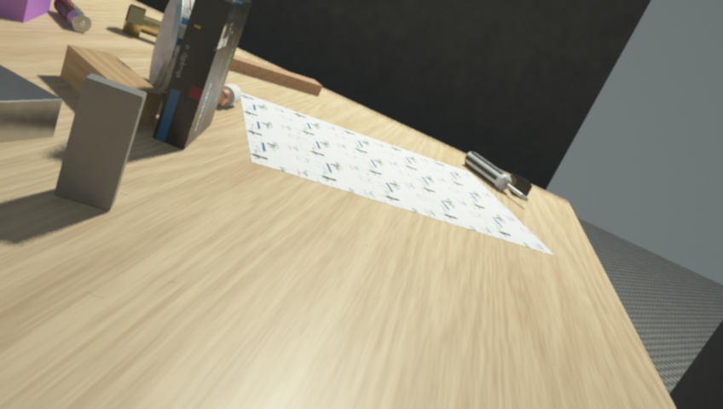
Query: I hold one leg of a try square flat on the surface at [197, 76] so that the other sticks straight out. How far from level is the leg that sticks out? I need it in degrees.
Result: 0 degrees
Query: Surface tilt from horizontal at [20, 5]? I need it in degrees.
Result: 90 degrees
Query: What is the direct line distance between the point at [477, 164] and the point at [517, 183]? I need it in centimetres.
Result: 5.4 centimeters
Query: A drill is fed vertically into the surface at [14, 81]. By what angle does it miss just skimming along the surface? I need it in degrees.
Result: 90 degrees
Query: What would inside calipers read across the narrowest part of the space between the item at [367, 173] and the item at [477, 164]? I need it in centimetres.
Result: 1.1 centimeters
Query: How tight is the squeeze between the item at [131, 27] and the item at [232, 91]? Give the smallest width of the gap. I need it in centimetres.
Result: 15.1 centimeters
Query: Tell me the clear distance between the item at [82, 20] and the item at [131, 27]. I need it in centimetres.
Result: 4.8 centimeters
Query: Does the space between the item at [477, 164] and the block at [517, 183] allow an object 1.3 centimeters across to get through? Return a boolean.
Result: false
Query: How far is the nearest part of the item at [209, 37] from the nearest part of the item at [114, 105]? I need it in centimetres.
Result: 11.4 centimeters
